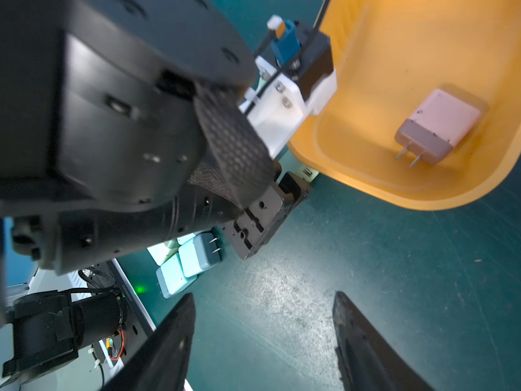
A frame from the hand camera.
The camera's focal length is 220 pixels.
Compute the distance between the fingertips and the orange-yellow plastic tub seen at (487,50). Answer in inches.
10.8 inches
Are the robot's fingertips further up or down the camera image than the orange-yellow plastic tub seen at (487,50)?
down
